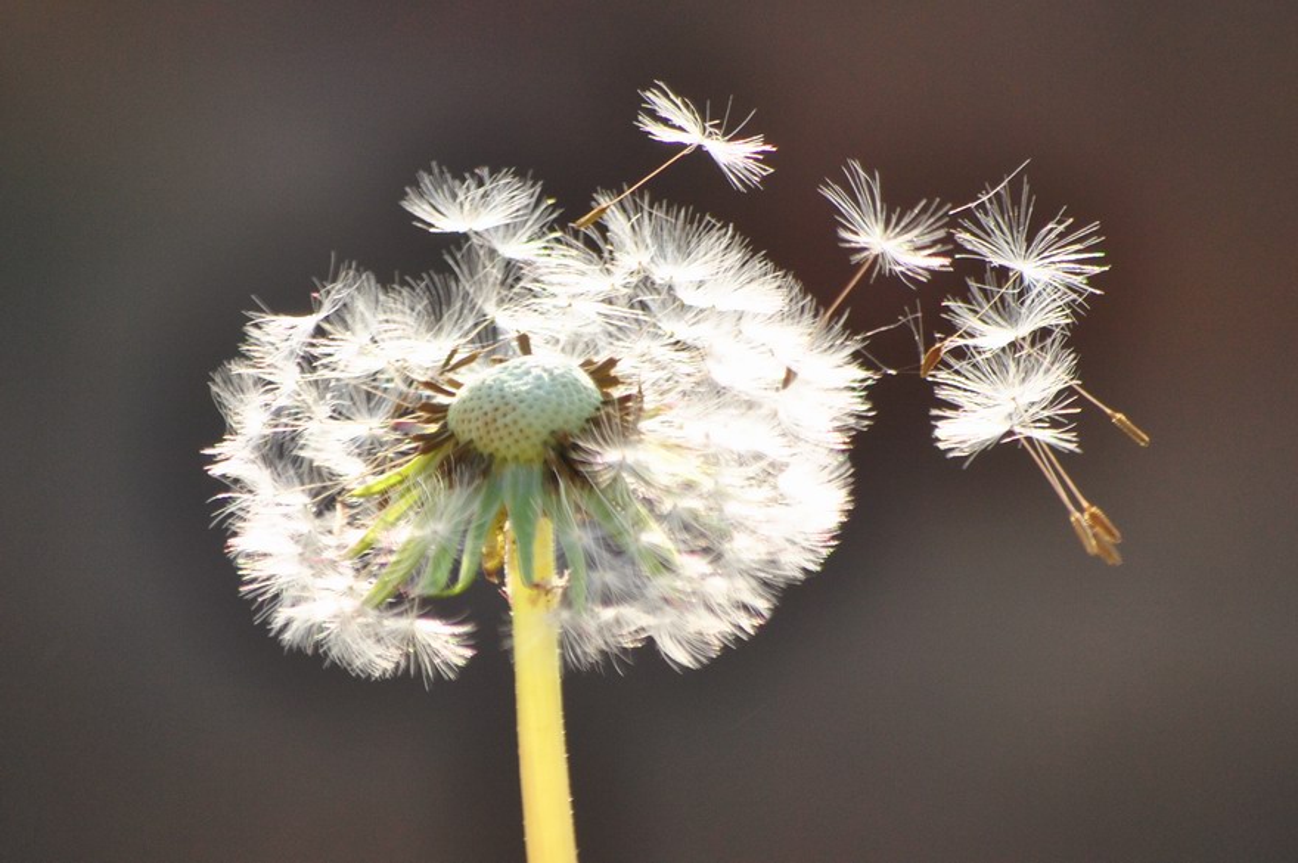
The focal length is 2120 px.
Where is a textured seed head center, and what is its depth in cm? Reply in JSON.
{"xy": [524, 407], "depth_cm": 14.4}
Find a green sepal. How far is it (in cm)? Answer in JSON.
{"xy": [524, 512], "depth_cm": 14.3}
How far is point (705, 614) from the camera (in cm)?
14.9
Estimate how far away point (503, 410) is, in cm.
14.4
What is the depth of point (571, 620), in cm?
14.5
